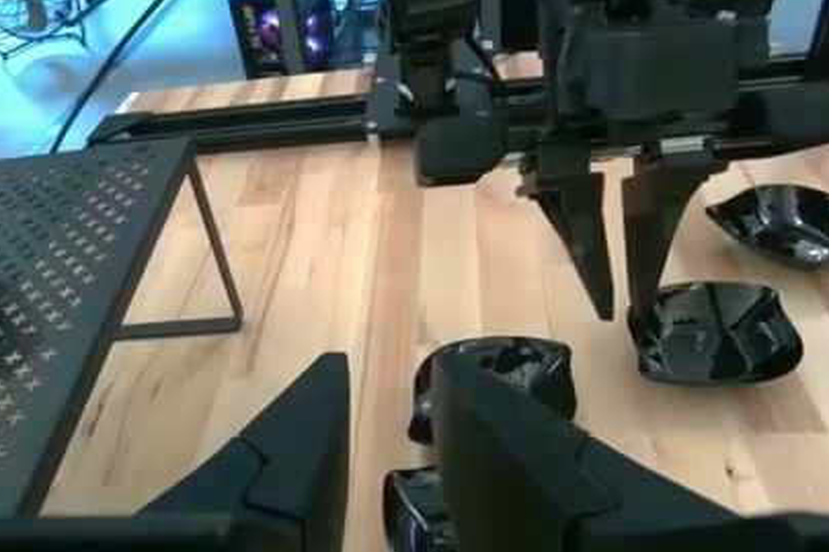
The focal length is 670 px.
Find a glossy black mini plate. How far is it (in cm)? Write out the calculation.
Position in the image: (713, 333)
Endpoints: (633, 338), (795, 329)
Size in the image = √((795 - 633)² + (338 - 329)²) = 162 px
True size ≈ 8.9 cm
Distance = focal length × true size / size in the image = 670 × 8.9 / 162 = 36.8 cm
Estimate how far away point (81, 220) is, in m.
0.35
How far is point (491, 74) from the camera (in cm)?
68.5
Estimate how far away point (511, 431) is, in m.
0.08
